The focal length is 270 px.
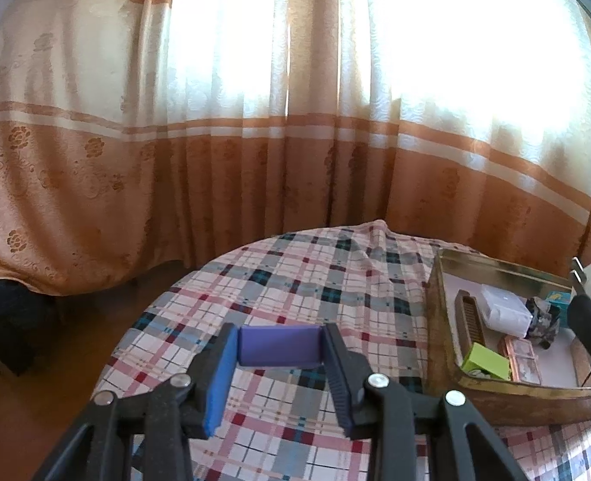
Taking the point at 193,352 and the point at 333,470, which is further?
the point at 193,352

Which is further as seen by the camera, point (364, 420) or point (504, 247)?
point (504, 247)

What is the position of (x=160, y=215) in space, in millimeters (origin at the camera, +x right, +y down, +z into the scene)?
(-626, -130, 1122)

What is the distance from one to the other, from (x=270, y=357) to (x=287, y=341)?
10 millimetres

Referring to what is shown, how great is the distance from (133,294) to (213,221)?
1.948 ft

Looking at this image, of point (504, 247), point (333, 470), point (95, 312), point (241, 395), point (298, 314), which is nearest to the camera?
point (333, 470)

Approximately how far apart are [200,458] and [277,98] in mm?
761

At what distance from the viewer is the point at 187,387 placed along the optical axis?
68 mm

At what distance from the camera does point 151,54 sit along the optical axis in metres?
0.832

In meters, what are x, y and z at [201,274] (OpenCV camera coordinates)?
(-0.106, 0.038, 0.285)

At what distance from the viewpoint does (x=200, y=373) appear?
7.6cm

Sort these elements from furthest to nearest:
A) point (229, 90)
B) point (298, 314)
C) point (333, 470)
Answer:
1. point (229, 90)
2. point (298, 314)
3. point (333, 470)

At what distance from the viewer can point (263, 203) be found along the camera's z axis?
0.840 m

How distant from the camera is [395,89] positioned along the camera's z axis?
513mm

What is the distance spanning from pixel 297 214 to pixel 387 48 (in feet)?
1.694

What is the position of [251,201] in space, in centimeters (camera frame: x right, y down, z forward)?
(-14.5, -12.9, 85.4)

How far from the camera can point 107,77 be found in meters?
0.675

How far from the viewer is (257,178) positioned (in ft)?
2.666

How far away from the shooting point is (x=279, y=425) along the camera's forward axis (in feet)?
0.477

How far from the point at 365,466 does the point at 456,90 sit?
67.5 centimetres

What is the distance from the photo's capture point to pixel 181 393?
0.065 m

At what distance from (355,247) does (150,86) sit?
1.127m
